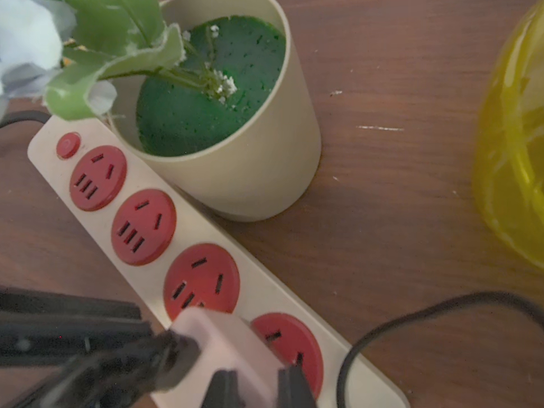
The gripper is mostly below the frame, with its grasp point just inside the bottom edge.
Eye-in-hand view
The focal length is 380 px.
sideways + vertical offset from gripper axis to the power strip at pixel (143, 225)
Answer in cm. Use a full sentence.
It's 5.2 cm left and 2.2 cm down in the gripper's frame.
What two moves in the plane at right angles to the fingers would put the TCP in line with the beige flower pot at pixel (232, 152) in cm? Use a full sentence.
Depth aside, aligning with the beige flower pot at pixel (232, 152) needs a move of 0.4 cm left and 2.9 cm up.
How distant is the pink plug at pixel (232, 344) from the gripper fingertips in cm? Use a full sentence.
The distance from the fingertips to the pink plug at pixel (232, 344) is 1.6 cm.
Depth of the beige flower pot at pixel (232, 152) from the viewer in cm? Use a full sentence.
The beige flower pot at pixel (232, 152) is at a depth of 14.7 cm.
